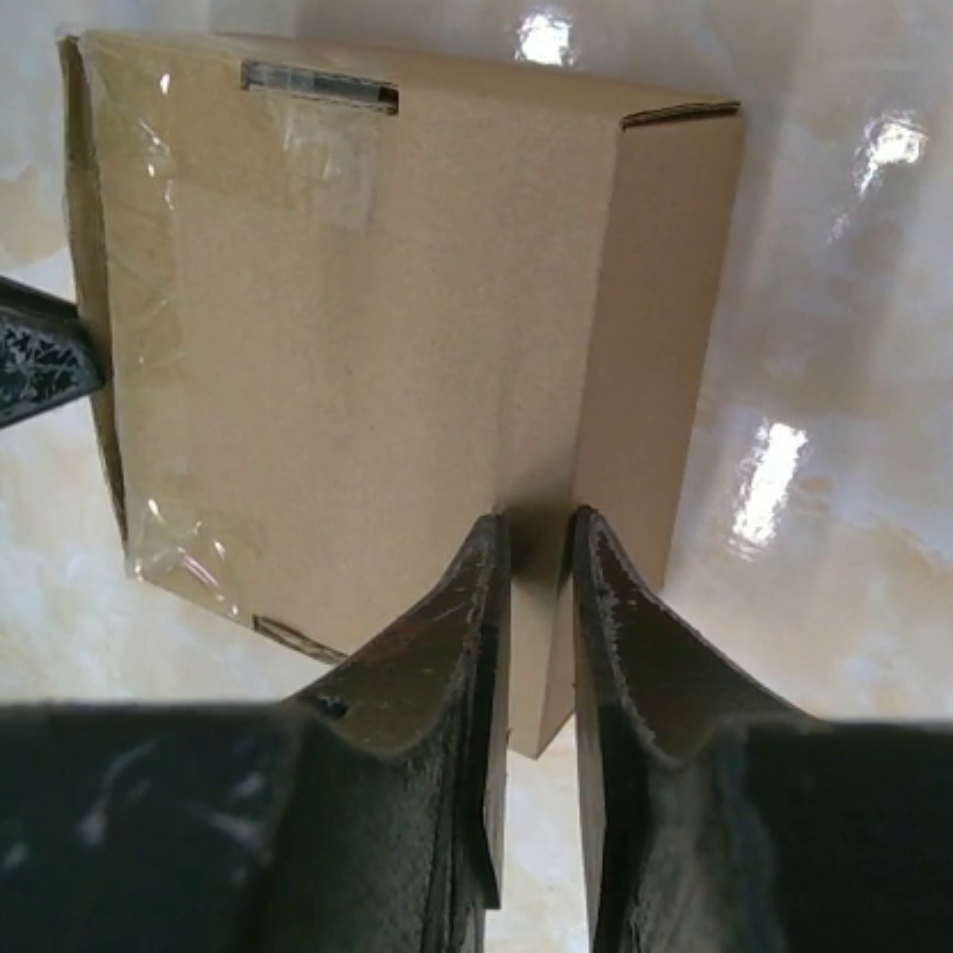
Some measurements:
Operator: The box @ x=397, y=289 is on the left or the right of the end effector?
Robot: Left
Operator: What distance separates the box from the camera?
Robot: Approx. 14.0 cm
